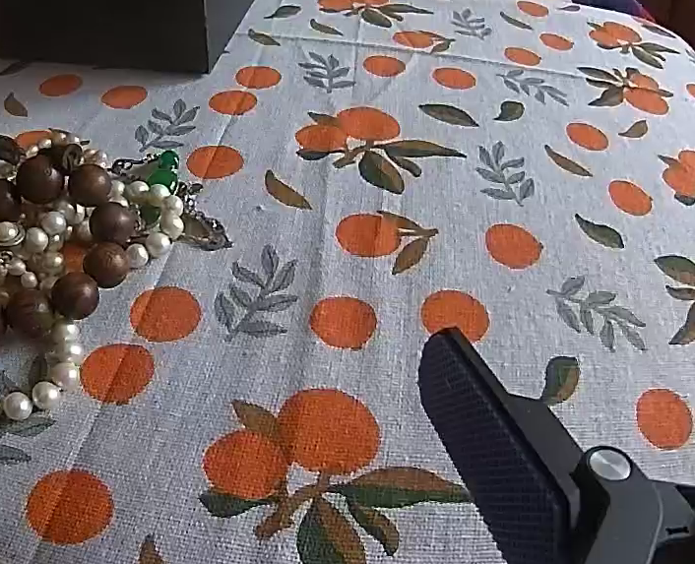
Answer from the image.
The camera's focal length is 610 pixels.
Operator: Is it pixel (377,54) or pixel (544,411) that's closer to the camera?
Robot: Pixel (544,411)
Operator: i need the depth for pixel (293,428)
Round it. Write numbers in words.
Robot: Sixteen centimetres
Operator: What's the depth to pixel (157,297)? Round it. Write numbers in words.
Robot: Eighteen centimetres
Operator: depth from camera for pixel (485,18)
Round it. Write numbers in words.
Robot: Thirty-four centimetres
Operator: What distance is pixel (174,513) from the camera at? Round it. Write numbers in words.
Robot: Fourteen centimetres
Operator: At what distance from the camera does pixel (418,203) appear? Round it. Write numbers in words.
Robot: Twenty-two centimetres
